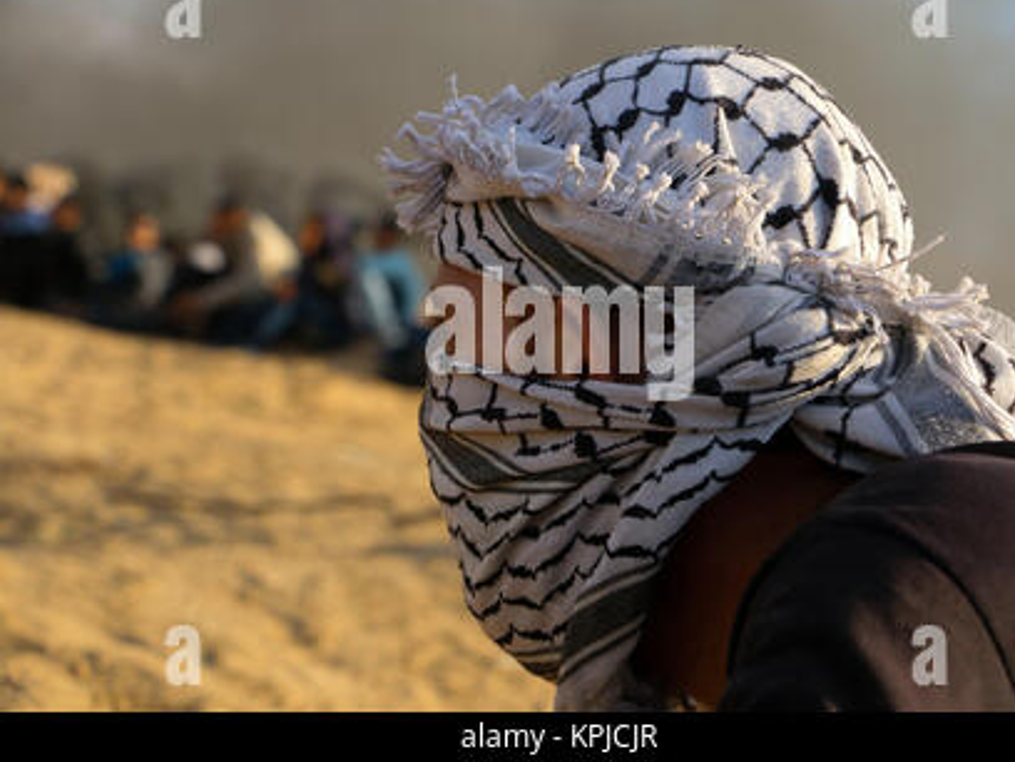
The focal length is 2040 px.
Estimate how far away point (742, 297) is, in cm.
94.0
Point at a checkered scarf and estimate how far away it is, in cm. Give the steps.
Pixel: (757, 337)
Edges: (473, 611), (842, 113)
Size in the image = √((842 − 473)² + (611 − 113)²) = 620 px
Physical size ≈ 29.0 cm
Depth = focal length × physical size ÷ size in the image = 2040 × 29.0 ÷ 620 = 95.4 cm
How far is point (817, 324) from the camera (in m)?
0.938
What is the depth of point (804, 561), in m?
0.881
